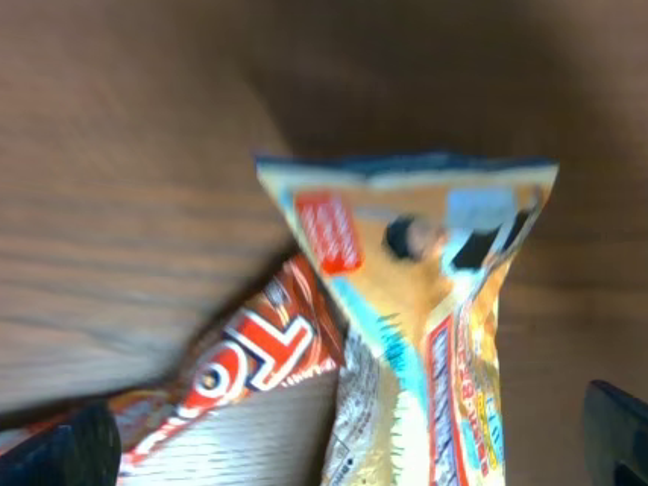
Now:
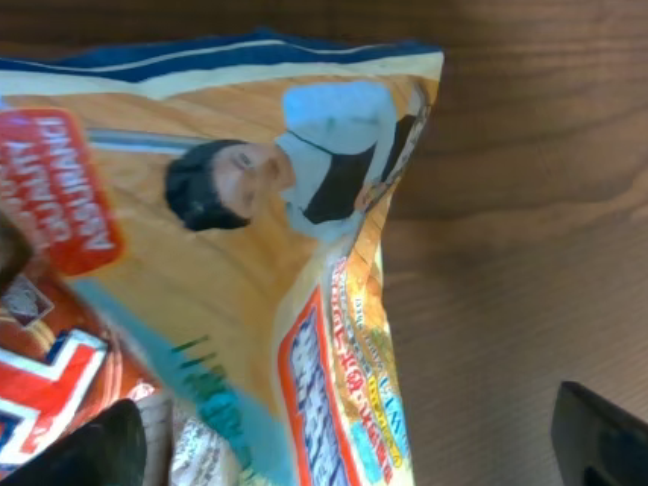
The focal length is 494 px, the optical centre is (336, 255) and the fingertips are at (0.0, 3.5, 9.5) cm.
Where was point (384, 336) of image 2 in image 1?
[493, 368]
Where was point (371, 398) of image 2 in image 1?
[478, 408]
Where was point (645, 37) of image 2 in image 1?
out of view
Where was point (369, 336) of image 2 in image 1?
[482, 363]
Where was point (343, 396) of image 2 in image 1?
[459, 398]
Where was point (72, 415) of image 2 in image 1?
[289, 368]
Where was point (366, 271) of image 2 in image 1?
[485, 314]
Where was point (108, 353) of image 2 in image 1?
[314, 334]
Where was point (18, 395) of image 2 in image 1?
[266, 347]
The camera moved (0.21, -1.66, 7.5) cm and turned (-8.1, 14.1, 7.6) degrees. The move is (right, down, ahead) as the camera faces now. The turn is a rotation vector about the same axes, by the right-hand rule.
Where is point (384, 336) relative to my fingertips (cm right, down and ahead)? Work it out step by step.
Match in image 1: (493, 368)
Lens distortion: small
Corrected for the turn = (493, 368) rotated by (8.1, -14.1, -7.6) degrees = (373, 280)
Shift in y = 280 − 336 = -56 px
Pixels from centre = 280 − 255 = 25 px
Depth = (focal length × move down − pixels from centre × move ahead) ÷ shift = (494 × (-1.66) − 25 × 7.5) ÷ (-56) = (-820.04 − 187.5) ÷ (-56) = -1007.54 ÷ (-56) = 18.0 cm
Right of the camera = (x − centre x) × depth ÷ focal length = (384 − 336) × 18.0 ÷ 494 = 1.7 cm
Down from the camera = (y − centre y) × depth ÷ focal length = (336 − 255) × 18.0 ÷ 494 = 3.0 cm
From the fingertips = (right, down, depth) − fingertips = (1.7, 3.0, 18.0) − (0.0, 3.5, 9.5) = (1.7, -0.5, 8.5) cm
Between the fingers? no
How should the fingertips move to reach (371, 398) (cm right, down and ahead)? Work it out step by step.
Match in image 1: (478, 408)
Lens distortion: small
Corrected for the turn = (478, 408) rotated by (8.1, -14.1, -7.6) degrees = (364, 319)
Shift in y = 319 − 398 = -79 px
Pixels from centre = 319 − 255 = 64 px
Depth = (focal length × move down − pixels from centre × move ahead) ÷ shift = (494 × (-1.66) − 64 × 7.5) ÷ (-79) = (-820.04 − 480) ÷ (-79) = -1300.04 ÷ (-79) = 16.5 cm
Right of the camera = (x − centre x) × depth ÷ focal length = (371 − 336) × 16.5 ÷ 494 = 1.2 cm
Down from the camera = (y − centre y) × depth ÷ focal length = (398 − 255) × 16.5 ÷ 494 = 4.8 cm
From the fingertips = (right, down, depth) − fingertips = (1.2, 4.8, 16.5) − (0.0, 3.5, 9.5) = (1.2, 1.3, 7.0) cm
Between the fingers? no
